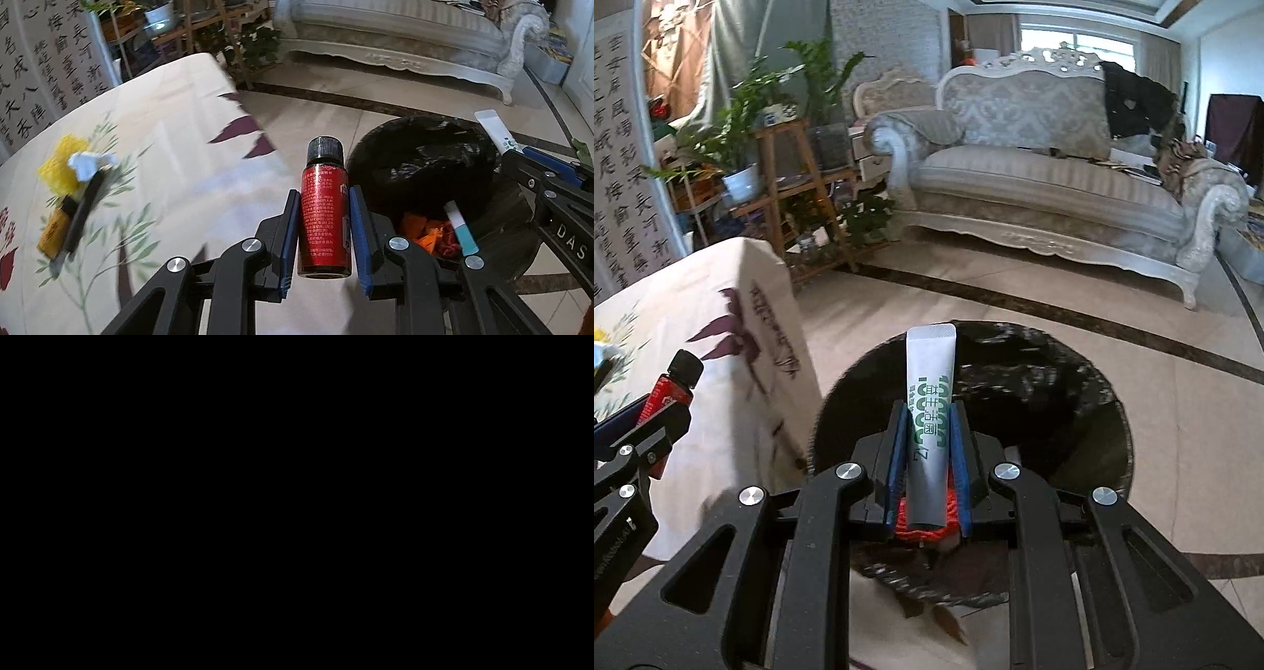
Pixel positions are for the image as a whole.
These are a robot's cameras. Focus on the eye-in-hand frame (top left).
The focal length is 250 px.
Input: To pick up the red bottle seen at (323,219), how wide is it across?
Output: Around 2.1 cm across.
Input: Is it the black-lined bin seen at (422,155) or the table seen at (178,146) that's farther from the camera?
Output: It would be the black-lined bin.
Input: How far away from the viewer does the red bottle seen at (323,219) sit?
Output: About 10.3 cm from the camera.
